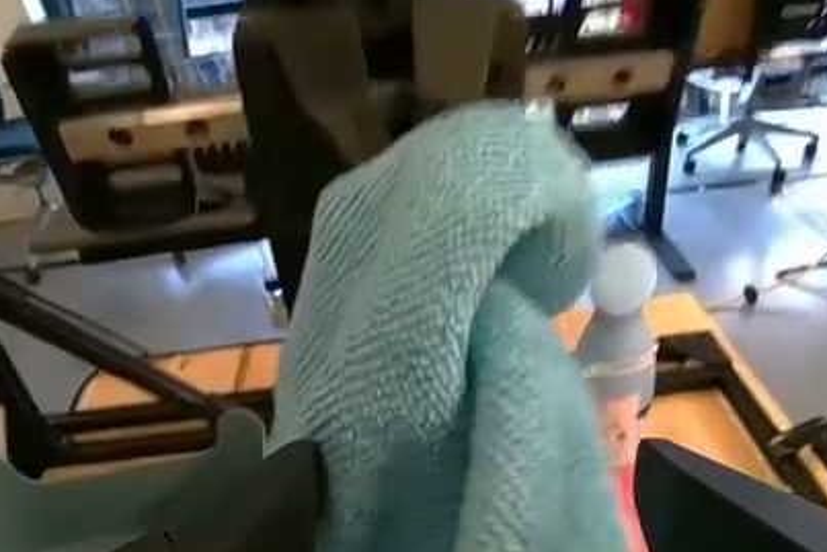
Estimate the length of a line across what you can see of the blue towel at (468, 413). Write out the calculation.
True span ≈ 5.2 cm
Edge pixels: (275, 420), (597, 410)
Span in pixels = √((597 - 275)² + (420 - 410)²) = 322 px
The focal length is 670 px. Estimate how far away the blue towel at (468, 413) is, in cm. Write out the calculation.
Depth = focal length · true span / span in pixels = 670 · 5.2 / 322 = 10.8 cm
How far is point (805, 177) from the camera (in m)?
3.13
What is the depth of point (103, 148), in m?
0.18
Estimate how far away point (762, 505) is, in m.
0.08
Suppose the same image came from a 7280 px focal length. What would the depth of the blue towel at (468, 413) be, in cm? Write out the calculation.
Depth = focal length · true span / span in pixels = 7280 · 5.2 / 322 = 117.6 cm
